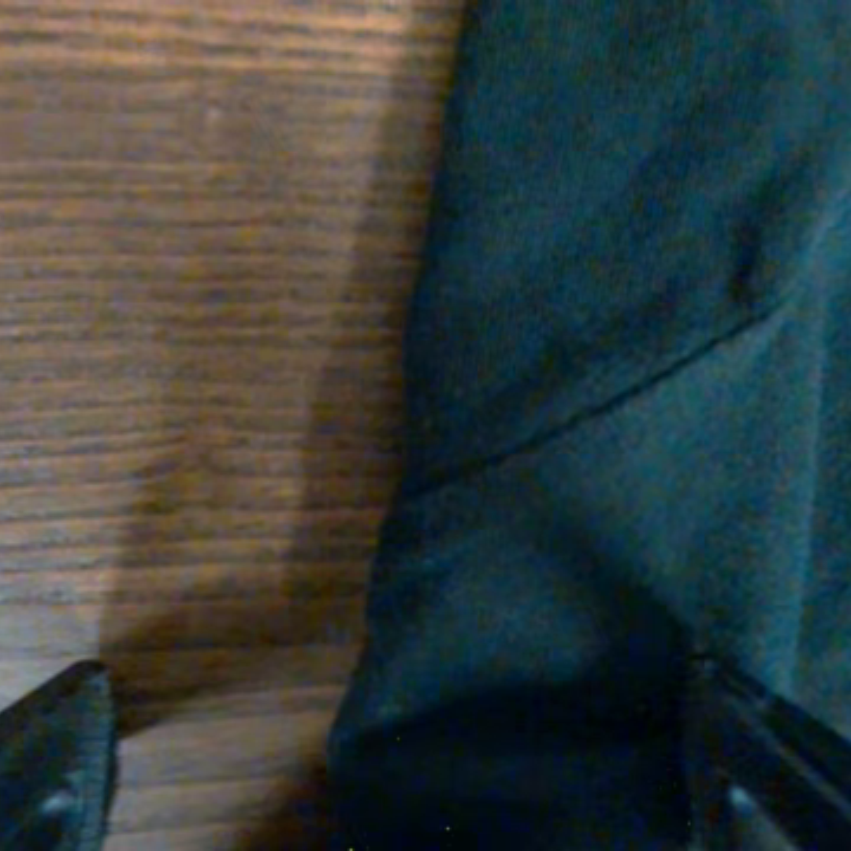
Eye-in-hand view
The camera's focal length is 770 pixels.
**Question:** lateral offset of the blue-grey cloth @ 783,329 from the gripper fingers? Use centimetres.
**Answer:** right by 5.0 centimeters

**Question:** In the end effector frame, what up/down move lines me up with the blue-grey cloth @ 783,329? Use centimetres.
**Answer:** up by 4.0 centimeters

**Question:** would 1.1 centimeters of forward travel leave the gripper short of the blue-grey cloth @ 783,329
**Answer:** yes

